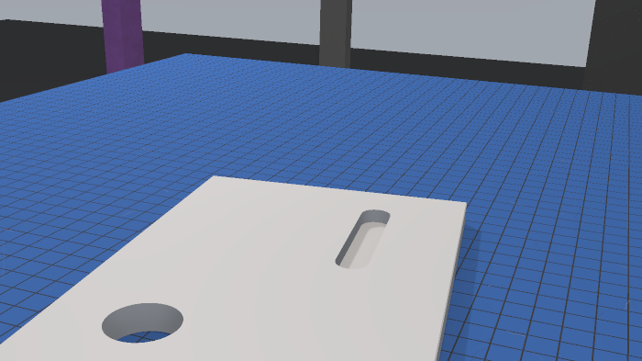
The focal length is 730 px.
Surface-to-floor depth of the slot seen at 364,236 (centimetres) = 0.7
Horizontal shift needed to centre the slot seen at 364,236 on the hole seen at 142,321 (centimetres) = 12.7
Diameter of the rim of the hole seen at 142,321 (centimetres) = 3.1
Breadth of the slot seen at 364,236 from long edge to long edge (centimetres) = 1.6
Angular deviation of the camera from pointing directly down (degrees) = 71
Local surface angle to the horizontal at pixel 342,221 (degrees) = 0
